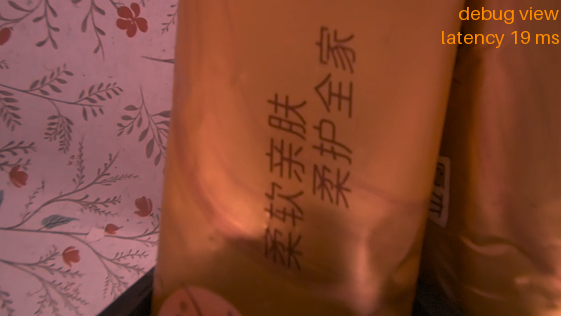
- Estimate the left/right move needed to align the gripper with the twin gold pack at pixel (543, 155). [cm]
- 6.6 centimetres to the right
